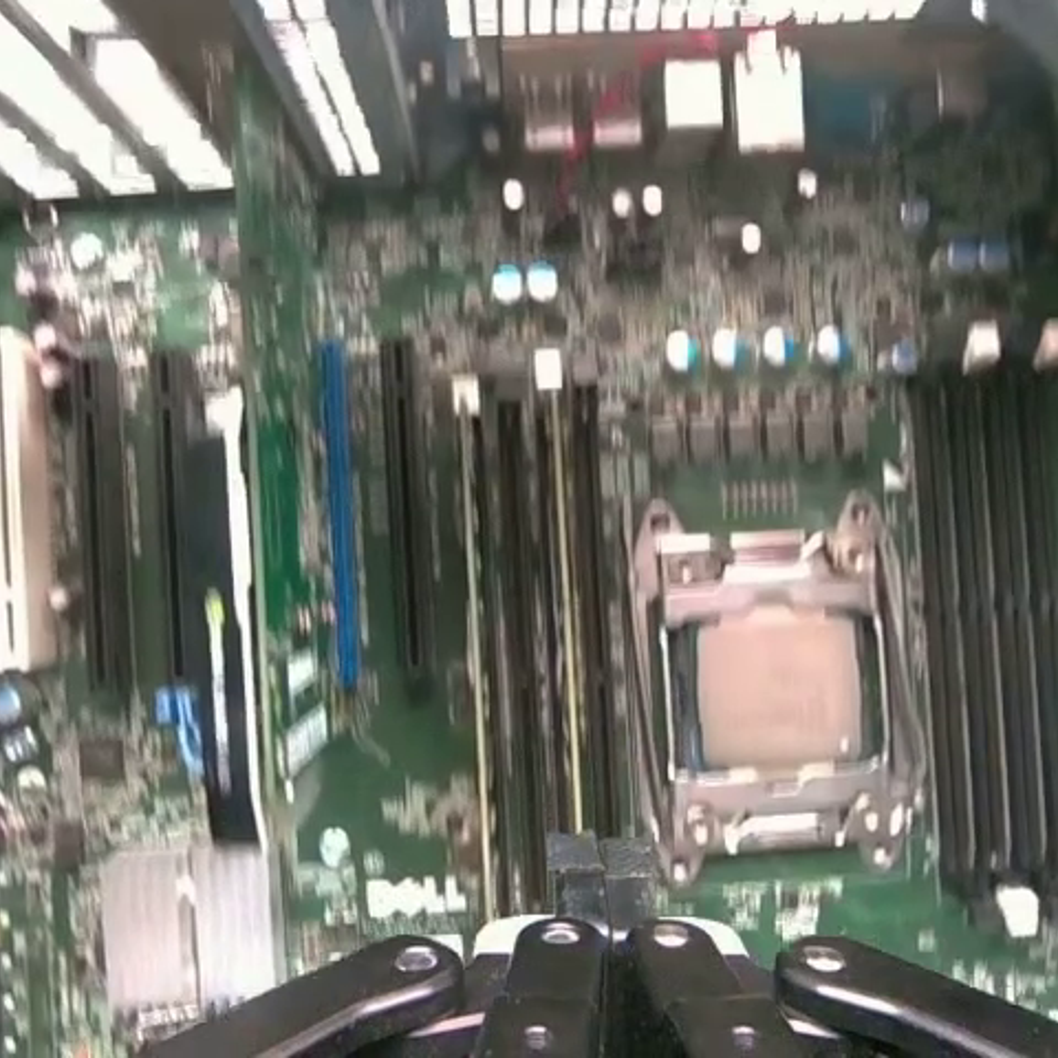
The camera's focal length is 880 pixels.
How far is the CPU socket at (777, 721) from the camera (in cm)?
23.7
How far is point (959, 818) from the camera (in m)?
0.238
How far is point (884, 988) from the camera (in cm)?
8.9
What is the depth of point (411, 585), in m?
0.234
